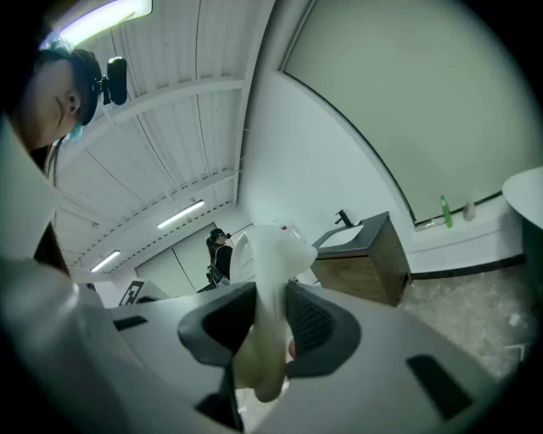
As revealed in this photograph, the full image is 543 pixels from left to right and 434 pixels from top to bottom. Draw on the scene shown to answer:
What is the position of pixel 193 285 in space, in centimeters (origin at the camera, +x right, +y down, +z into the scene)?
(-246.7, 210.5, 338.6)

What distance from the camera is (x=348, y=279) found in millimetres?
869

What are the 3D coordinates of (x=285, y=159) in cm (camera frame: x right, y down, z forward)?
(16.0, -72.1, 148.8)

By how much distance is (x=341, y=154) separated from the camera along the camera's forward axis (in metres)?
0.92

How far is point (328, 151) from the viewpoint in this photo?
39.07 inches

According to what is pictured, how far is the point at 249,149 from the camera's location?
2.05 m

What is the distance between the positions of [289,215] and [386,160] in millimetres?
1481

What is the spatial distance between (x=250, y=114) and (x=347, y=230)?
1.97 meters

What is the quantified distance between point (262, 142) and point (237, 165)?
3.262ft

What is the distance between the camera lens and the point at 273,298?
0.10 meters

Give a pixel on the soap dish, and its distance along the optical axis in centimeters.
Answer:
(270, 288), 9.8 centimeters

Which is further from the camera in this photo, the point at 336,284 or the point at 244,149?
the point at 244,149

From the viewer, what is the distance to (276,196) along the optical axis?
2086mm

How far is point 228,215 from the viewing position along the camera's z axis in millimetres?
4130

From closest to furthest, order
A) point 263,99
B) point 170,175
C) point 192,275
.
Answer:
point 263,99
point 170,175
point 192,275

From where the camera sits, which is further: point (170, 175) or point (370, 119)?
point (170, 175)

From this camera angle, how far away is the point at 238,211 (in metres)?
4.22

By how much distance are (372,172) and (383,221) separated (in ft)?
1.22
